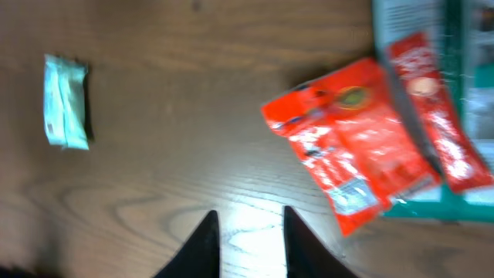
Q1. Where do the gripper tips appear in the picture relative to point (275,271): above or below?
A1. Above.

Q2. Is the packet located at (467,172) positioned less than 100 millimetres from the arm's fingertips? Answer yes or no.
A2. No.

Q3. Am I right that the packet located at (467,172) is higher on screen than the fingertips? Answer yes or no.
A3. Yes.

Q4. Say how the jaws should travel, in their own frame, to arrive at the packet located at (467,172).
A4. 204 millimetres to the right; 52 millimetres down; 124 millimetres forward.

